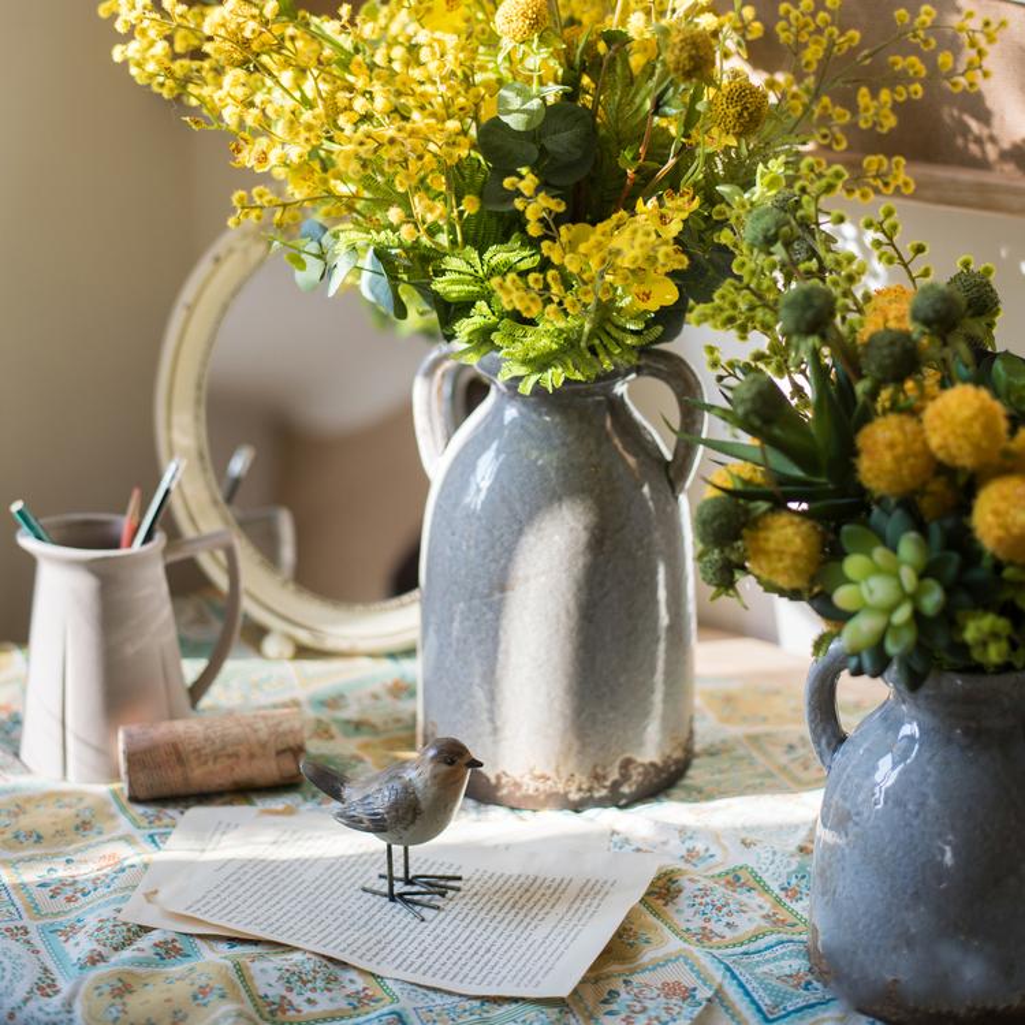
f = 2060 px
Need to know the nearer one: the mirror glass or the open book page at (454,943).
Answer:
open book page
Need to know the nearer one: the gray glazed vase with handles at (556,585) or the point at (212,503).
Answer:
gray glazed vase with handles at (556,585)
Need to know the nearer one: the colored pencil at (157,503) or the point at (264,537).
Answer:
colored pencil at (157,503)
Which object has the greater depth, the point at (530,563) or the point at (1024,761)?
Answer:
point at (530,563)
